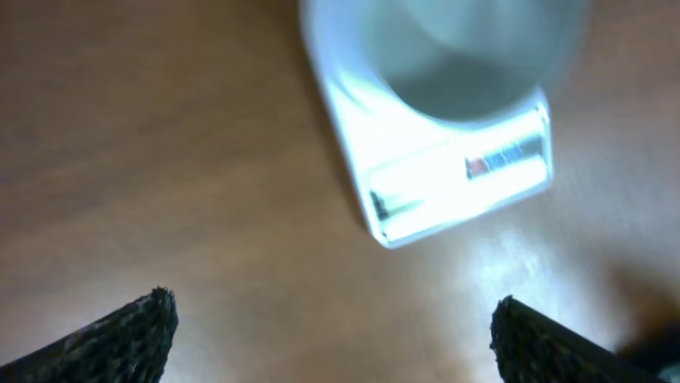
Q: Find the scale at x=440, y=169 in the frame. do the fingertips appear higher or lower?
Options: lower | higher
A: lower
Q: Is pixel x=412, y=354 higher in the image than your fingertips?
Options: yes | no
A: no
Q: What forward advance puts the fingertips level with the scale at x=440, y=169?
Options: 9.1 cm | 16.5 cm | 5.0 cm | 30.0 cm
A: 16.5 cm
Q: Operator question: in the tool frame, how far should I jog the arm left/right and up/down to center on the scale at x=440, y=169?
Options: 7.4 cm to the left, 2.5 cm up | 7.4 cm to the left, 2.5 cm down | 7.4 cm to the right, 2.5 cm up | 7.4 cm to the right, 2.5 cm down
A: 7.4 cm to the right, 2.5 cm down
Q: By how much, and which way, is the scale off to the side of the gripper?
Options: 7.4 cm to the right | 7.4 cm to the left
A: 7.4 cm to the right
